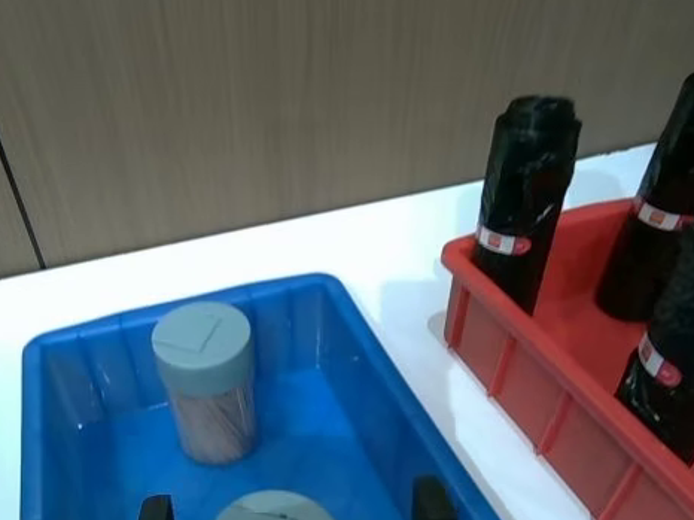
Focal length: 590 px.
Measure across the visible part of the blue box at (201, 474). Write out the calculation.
Actual size ~ 17.5 cm
Endpoints: (22, 494), (449, 448)
Size in pixels = sqrt((449 - 22)**2 + (494 - 448)**2) = 429 px
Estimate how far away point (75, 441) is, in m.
0.327
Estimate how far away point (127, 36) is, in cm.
40.2
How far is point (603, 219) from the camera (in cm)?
38.7
